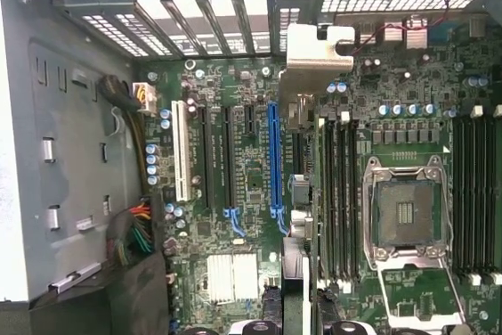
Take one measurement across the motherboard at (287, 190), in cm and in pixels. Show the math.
Physical size ≈ 30.6 cm
Edge pixels: (162, 192), (501, 187)
Apparent size = √((501 − 162)² + (192 − 187)²) = 339 px
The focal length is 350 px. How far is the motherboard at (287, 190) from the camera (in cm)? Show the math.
Depth = focal length × physical size ÷ apparent size = 350 × 30.6 ÷ 339 = 31.6 cm
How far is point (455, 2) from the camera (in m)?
0.26
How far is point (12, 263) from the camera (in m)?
0.17
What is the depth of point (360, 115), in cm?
31.0
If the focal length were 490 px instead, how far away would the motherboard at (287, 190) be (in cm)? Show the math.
Depth = focal length × physical size ÷ apparent size = 490 × 30.6 ÷ 339 = 44.2 cm
